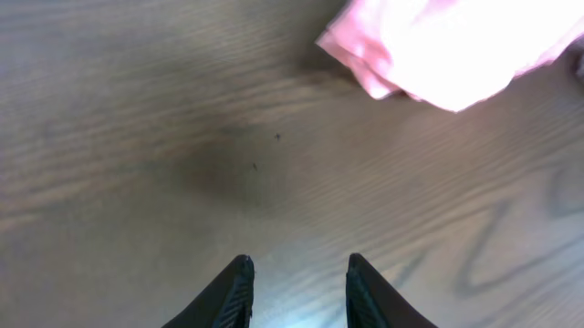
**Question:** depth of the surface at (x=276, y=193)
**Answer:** Around 28 centimeters.

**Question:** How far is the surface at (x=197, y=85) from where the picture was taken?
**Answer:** Around 30 centimeters.

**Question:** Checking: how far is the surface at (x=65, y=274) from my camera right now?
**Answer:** Around 24 centimeters.

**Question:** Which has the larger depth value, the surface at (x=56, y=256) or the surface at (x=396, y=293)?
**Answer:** The surface at (x=56, y=256).

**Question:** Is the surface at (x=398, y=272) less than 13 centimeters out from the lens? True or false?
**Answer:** False.

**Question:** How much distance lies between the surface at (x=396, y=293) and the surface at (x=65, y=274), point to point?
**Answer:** Around 28 centimeters.

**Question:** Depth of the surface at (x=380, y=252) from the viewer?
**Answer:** Around 27 centimeters.

